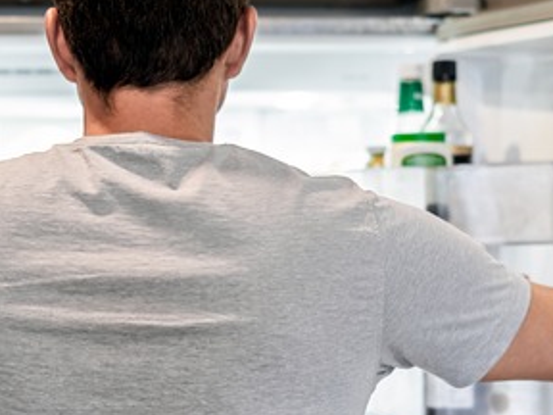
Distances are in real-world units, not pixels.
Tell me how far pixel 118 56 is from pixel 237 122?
3.25 ft

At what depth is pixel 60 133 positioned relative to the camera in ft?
6.95

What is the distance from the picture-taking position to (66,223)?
1099mm

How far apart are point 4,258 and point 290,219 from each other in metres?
0.22

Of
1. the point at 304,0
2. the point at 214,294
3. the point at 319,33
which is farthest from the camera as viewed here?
the point at 304,0

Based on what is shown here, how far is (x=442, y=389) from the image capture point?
1.77 m

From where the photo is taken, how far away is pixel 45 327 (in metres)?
1.09

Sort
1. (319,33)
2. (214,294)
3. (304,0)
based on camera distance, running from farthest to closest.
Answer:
(304,0), (319,33), (214,294)

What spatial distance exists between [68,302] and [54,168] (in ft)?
0.36

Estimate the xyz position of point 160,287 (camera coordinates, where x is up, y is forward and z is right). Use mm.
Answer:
(-59, 1081, -86)

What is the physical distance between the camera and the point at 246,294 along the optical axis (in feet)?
3.57

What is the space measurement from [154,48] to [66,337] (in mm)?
236

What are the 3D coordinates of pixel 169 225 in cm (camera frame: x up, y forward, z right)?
(-1, 110, -8)

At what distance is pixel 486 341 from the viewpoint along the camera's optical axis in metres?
1.22

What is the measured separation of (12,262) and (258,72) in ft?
3.07

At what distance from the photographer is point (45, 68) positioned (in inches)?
78.4

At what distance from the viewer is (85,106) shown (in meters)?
1.20

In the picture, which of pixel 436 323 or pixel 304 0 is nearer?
pixel 436 323

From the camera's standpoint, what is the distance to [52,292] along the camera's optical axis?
1.09 metres

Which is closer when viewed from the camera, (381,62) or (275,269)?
(275,269)

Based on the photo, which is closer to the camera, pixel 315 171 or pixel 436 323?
pixel 436 323

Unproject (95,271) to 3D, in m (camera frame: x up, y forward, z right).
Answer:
(-0.05, 1.08, -0.13)

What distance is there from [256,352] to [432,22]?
2.84 ft
